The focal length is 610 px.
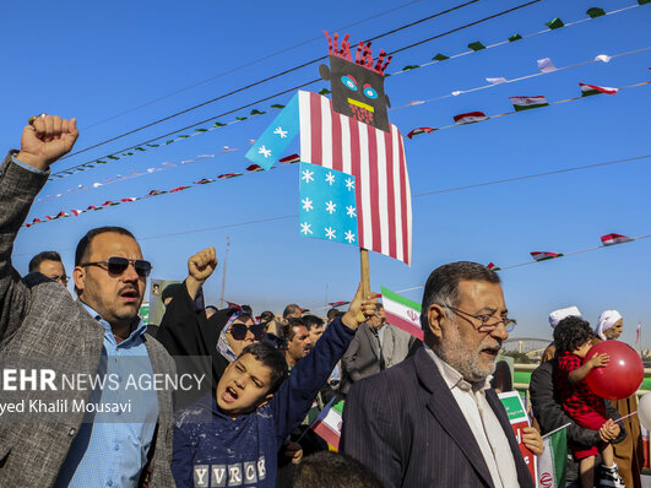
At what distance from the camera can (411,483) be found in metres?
2.45

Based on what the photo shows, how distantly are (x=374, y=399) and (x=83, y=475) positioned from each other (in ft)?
3.76

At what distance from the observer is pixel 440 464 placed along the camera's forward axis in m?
2.44

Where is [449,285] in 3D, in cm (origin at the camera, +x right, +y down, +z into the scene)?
(57, 19, 283)

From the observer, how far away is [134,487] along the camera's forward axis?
2.37 meters

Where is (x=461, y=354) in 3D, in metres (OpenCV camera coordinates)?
(0.60, 0.49, 2.73)

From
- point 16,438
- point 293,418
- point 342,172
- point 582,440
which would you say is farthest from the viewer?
point 582,440

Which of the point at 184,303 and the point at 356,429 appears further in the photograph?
the point at 184,303

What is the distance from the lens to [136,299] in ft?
8.50

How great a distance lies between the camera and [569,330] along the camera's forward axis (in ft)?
19.0

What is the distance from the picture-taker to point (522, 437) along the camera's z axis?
350cm

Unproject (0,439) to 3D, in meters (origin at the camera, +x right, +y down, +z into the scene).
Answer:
(-1.09, 0.65, 2.04)

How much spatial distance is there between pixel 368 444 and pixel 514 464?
28.5 inches

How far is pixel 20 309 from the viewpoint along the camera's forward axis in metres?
2.14

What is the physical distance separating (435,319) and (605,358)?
3.15m

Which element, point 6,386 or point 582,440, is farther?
point 582,440

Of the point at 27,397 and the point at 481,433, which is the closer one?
the point at 27,397

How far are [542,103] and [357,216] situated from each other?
3254 mm

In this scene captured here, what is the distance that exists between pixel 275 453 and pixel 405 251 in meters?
2.14

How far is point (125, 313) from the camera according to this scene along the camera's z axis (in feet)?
8.28

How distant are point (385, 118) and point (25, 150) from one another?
330 cm

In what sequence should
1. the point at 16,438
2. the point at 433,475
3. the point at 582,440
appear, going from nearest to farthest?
the point at 16,438 < the point at 433,475 < the point at 582,440

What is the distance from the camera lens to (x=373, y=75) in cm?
481
